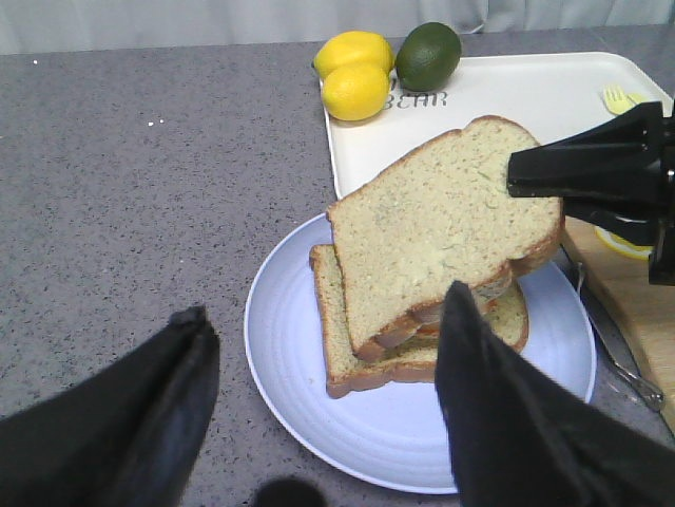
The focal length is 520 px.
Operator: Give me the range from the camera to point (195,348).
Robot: Around 98 mm.
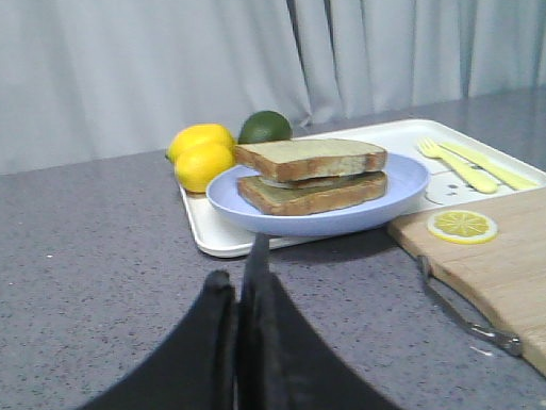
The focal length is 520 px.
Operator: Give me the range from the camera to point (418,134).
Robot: Around 741 mm.
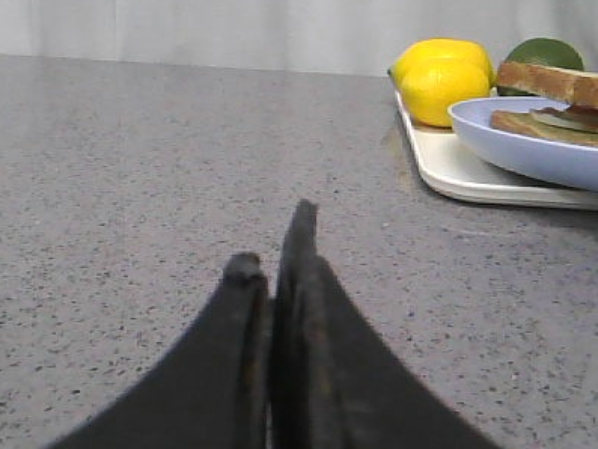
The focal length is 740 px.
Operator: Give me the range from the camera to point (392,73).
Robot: Around 643 mm.
